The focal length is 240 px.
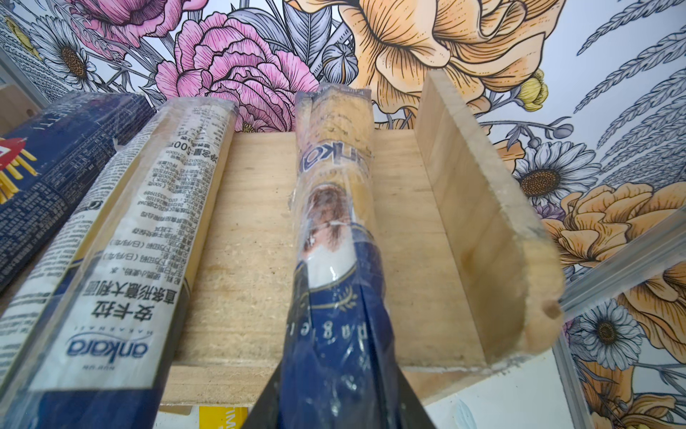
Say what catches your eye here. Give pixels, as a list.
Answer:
- yellow-and-blue pack (334,222)
- dark blue Barilla pack (45,178)

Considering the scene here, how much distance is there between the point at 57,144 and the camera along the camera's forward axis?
182mm

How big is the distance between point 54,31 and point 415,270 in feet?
2.19

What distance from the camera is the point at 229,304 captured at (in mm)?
139

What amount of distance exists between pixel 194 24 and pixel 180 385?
460 millimetres

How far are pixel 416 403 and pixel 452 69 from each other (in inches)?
14.08

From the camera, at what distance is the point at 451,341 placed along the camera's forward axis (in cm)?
12.4

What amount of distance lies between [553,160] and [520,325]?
1.244 feet

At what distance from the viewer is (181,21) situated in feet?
1.13

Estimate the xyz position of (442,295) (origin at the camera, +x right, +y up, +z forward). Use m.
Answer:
(0.062, -0.037, 0.139)

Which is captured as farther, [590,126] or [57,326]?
[590,126]

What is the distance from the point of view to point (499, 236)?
0.360 feet

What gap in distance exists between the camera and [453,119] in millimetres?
154

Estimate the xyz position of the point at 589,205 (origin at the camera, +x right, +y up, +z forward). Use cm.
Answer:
(41.2, 3.4, 38.9)

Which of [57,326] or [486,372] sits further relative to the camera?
[486,372]

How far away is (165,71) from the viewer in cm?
40.5

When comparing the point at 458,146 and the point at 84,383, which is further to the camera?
the point at 458,146

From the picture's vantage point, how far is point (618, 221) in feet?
1.30
